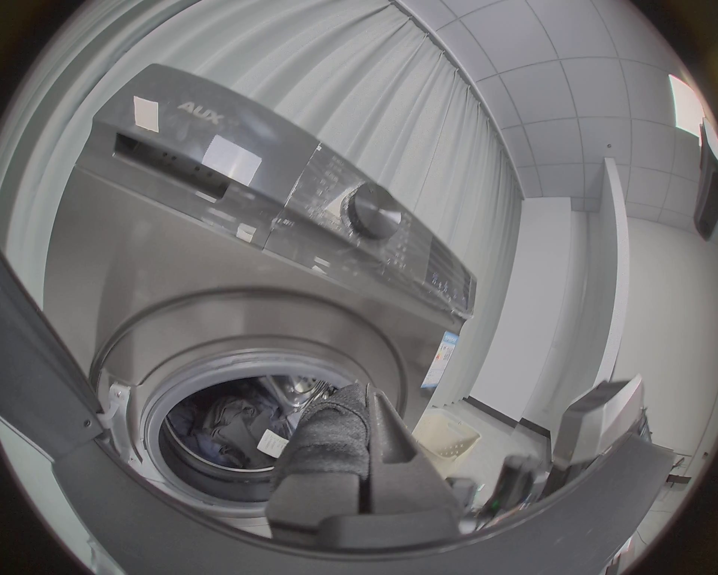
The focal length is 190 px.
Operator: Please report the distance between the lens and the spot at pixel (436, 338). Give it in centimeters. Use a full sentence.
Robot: The spot at pixel (436, 338) has a depth from the camera of 30.5 centimeters.
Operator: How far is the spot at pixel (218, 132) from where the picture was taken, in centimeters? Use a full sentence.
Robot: In camera coordinates, the spot at pixel (218, 132) has a depth of 10.6 centimeters.
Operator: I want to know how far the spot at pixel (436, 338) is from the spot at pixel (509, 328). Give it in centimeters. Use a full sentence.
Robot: The spot at pixel (436, 338) and the spot at pixel (509, 328) sit about 229.9 centimeters from each other.
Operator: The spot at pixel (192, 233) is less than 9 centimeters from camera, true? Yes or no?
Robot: no
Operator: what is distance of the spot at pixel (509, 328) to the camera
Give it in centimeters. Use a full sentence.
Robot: The distance from the camera to the spot at pixel (509, 328) is 187.6 centimeters.
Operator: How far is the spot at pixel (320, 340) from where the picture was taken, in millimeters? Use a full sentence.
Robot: The distance from the camera to the spot at pixel (320, 340) is 206 millimeters.
